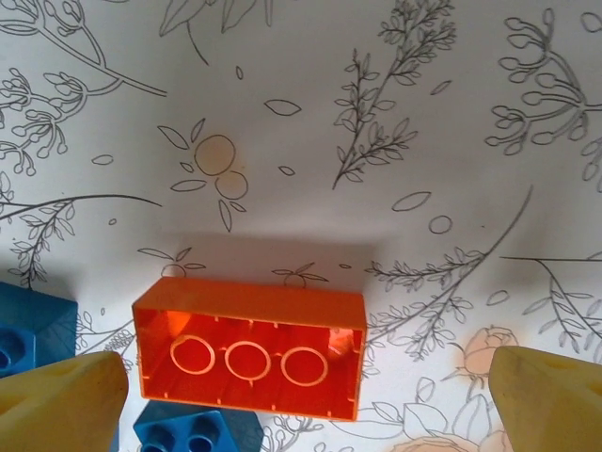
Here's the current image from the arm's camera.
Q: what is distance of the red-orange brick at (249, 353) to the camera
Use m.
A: 0.110 meters or so.
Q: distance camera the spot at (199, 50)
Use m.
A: It's roughly 0.100 meters from the lens.
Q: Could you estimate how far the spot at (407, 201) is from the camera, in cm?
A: The spot at (407, 201) sits about 10.6 centimeters away.
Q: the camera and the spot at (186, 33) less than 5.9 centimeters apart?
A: no
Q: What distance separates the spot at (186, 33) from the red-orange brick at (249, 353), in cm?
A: Estimated: 9.3 centimeters.
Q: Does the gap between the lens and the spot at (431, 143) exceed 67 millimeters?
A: yes
